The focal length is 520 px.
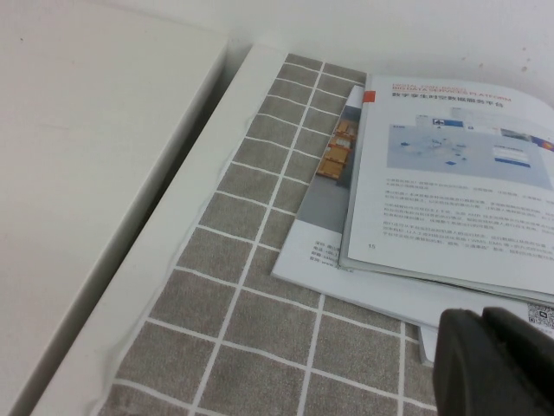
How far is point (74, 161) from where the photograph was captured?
375mm

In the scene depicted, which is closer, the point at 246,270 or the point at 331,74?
the point at 246,270

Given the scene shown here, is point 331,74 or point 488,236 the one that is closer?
point 488,236

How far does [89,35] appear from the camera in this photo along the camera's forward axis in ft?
1.728

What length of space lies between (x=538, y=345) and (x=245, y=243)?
256 millimetres

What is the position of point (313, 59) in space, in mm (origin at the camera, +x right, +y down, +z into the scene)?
(44, -172, 579)

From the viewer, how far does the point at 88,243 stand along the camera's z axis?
0.319m

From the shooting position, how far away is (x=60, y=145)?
38.7cm

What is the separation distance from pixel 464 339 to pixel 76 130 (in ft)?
1.218

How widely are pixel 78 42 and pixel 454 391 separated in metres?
0.512

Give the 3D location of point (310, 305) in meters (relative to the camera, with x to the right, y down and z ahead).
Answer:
(0.022, 0.054, 0.310)

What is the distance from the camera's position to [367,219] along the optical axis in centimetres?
36.0

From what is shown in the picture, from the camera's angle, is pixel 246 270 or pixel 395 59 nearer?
pixel 246 270

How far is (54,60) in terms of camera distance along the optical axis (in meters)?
0.479

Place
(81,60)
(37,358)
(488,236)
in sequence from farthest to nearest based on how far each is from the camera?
(81,60) → (488,236) → (37,358)

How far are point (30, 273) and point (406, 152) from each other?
0.288 m

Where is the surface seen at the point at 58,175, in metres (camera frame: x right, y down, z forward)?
(-0.148, -0.027, 0.362)

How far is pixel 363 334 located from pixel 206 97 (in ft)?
0.994

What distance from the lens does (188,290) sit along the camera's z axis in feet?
0.993

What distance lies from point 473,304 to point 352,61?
0.341 metres

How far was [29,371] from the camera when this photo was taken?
0.253 metres

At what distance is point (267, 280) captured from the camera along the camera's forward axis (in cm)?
31.8

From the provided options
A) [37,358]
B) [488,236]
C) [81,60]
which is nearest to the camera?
[37,358]
